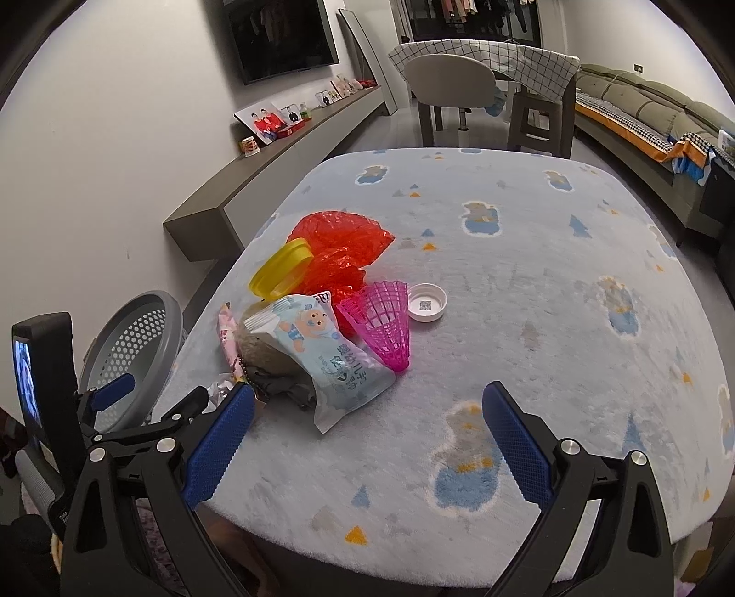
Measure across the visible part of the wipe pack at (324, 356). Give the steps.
Actual size: about 10.7 cm
Endpoints: (282, 297), (360, 407)
Size in pixels = sqrt((360 - 282)^2 + (407 - 297)^2) = 135 px
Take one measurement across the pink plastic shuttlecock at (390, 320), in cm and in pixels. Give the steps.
Actual size: about 4.3 cm
Endpoints: (364, 342), (408, 306)
Size in pixels = sqrt((408 - 364)^2 + (342 - 306)^2) = 57 px
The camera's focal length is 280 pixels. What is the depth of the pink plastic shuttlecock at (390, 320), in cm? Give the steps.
Distance from the camera = focal length * actual size / size in pixels = 280 * 4.3 / 57 = 21.1 cm
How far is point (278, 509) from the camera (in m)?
0.172
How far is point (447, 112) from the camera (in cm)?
238.7
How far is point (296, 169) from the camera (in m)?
1.095
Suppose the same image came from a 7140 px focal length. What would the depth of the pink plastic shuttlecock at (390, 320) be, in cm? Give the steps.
Distance from the camera = focal length * actual size / size in pixels = 7140 * 4.3 / 57 = 538.6 cm
